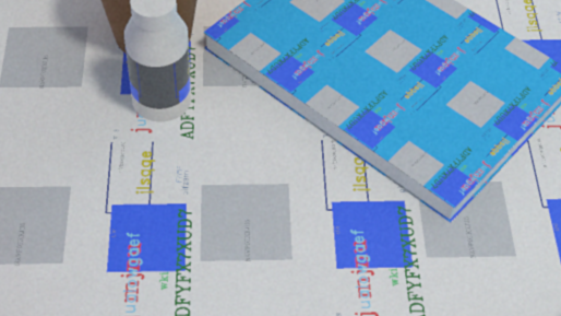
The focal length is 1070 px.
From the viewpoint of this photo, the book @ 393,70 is 789 millimetres away.
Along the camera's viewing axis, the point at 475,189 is 744 millimetres out.
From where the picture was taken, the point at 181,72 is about 746 millimetres away.
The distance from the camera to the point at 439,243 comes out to 723 millimetres.
